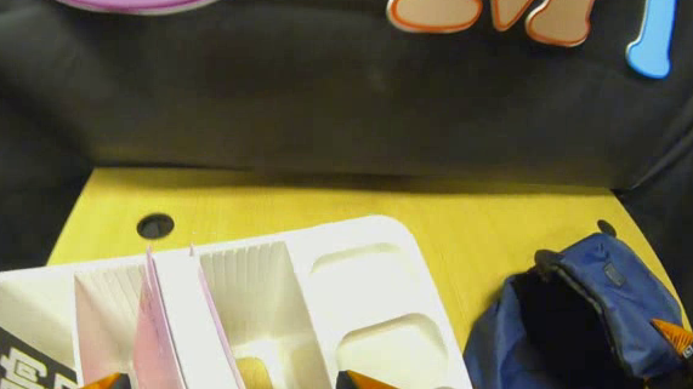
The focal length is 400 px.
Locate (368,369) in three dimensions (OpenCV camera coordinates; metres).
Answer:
(0.022, 0.135, 0.245)

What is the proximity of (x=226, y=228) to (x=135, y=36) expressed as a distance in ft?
1.049

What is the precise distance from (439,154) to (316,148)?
0.622 feet

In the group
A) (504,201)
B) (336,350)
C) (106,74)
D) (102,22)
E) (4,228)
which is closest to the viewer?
(336,350)

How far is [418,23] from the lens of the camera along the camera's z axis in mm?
357

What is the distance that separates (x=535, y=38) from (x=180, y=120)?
46.4 centimetres

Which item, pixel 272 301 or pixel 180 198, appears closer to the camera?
pixel 272 301

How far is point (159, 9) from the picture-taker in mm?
277

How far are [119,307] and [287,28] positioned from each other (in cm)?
32.5

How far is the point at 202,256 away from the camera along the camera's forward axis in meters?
0.262

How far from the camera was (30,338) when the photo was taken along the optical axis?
0.220 m

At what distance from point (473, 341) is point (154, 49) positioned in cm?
52.3

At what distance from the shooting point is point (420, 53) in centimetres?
39.9

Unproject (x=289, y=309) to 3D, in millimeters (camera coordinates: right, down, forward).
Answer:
(-44, 109, 308)

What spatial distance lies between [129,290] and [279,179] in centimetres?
39.2

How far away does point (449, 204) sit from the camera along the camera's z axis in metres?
0.648

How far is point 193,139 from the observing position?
0.481m

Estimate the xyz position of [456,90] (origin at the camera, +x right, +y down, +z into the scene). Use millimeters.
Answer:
(145, -145, 461)

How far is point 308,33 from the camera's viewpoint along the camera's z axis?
35.2 cm

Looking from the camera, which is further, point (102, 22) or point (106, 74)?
point (106, 74)

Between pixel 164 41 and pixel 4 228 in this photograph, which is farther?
pixel 4 228

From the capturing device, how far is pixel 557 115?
0.545 metres

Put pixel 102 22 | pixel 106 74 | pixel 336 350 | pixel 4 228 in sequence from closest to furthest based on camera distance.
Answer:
pixel 336 350
pixel 102 22
pixel 106 74
pixel 4 228
